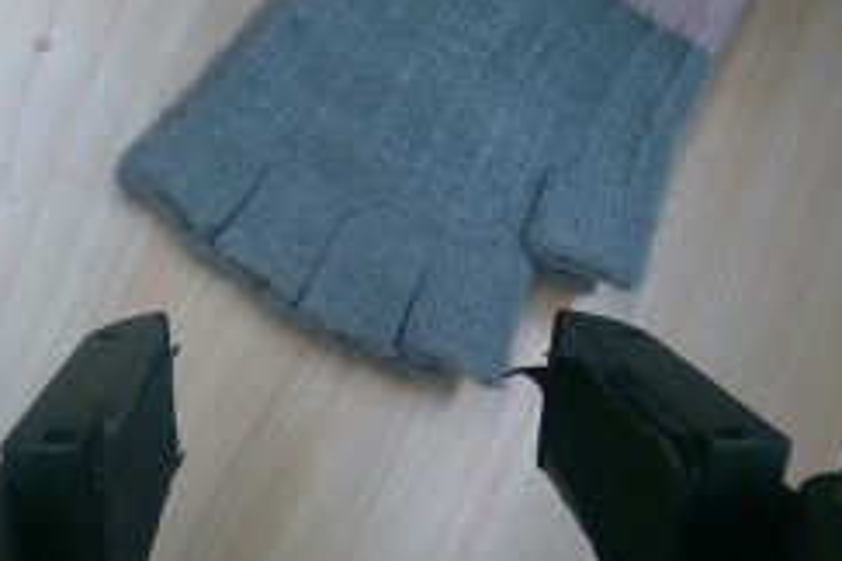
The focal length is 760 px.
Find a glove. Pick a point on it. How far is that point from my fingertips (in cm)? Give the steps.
Where the fingertips would meet: pixel (345, 352), depth: about 10.8 cm
Glove: pixel (434, 143), depth: about 19.5 cm
Ahead = object depth - fingertip depth = 19.5 - 10.8 = 8.7 cm
Right of the fingertips: about 2.7 cm
Down from the fingertips: about -5.8 cm
Distance = sqrt(ahead^2 + right^2 + down^2) = sqrt(8.7^2 + 2.7^2 + (-5.8)^2) = 10.8 cm
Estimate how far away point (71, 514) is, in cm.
7.8
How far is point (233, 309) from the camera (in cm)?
18.4
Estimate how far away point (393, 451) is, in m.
0.184
